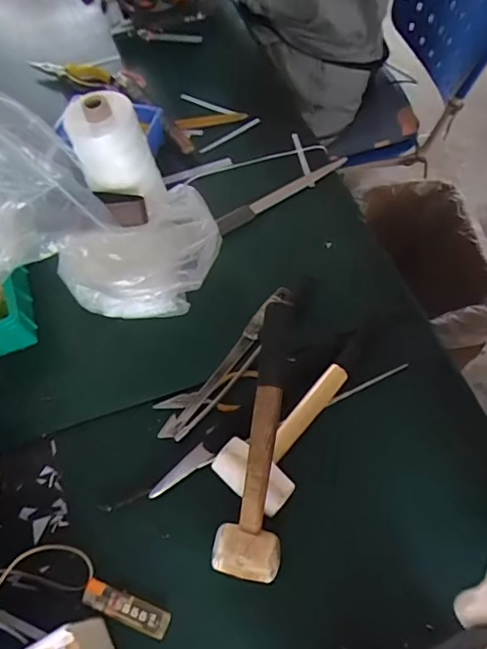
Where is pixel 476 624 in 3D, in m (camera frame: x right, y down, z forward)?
(0.150, 0.193, 0.315)

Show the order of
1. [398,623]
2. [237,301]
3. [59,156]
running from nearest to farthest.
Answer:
[398,623] → [59,156] → [237,301]

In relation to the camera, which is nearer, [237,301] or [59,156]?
[59,156]

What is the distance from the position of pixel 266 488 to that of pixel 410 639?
18.6cm

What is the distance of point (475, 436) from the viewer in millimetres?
545

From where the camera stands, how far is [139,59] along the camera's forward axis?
2.869 ft

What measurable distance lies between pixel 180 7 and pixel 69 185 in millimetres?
575

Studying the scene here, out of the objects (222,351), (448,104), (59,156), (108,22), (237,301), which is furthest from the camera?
(448,104)

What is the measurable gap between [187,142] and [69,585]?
577mm

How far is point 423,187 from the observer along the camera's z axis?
1.071 m

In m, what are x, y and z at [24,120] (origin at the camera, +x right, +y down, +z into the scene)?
(-0.251, -0.235, 0.564)

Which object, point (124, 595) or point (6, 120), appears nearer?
point (124, 595)

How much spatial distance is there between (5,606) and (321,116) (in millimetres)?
1040

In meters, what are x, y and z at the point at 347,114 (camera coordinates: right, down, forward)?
(0.235, -0.475, 1.108)

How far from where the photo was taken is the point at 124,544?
496 millimetres

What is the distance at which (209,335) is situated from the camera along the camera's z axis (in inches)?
31.51

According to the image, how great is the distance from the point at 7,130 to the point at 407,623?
668 mm

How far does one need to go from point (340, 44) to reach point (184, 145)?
458 mm

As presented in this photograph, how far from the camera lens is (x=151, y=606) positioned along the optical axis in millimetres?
467

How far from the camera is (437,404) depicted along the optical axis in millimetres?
554

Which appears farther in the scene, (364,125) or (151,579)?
(364,125)

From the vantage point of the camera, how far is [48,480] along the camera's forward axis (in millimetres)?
540

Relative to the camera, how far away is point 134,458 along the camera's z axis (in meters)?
0.533
